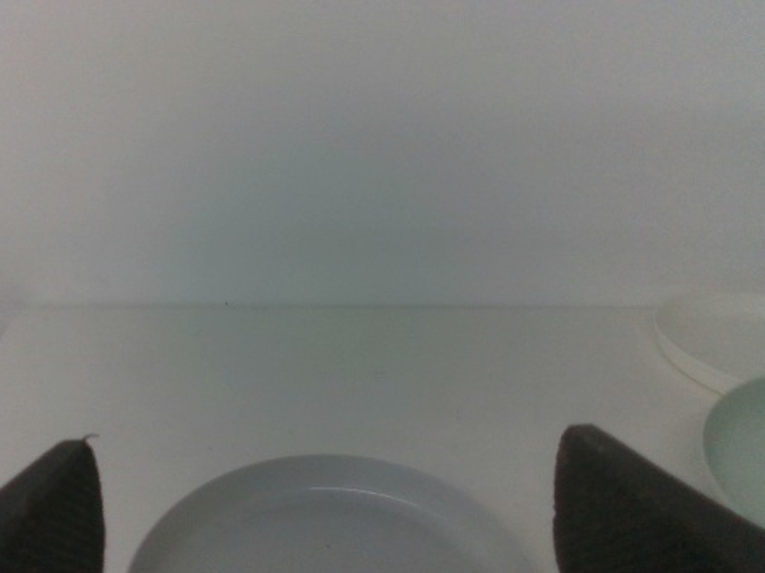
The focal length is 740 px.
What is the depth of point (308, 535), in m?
0.381
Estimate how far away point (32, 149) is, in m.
0.595
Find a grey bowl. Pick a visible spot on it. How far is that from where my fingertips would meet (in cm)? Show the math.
Where the fingertips would meet: pixel (335, 479), depth: about 11.9 cm
Grey bowl: pixel (329, 527), depth: about 38.6 cm
Forward = object depth - fingertip depth = 38.6 - 11.9 = 26.7 cm
Right of the fingertips: about 0.5 cm
Down from the fingertips: about 8.9 cm
Straight-line distance = sqrt(forward^2 + right^2 + down^2) = sqrt(26.7^2 + 0.5^2 + 8.9^2) = 28.1 cm
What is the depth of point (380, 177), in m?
0.615
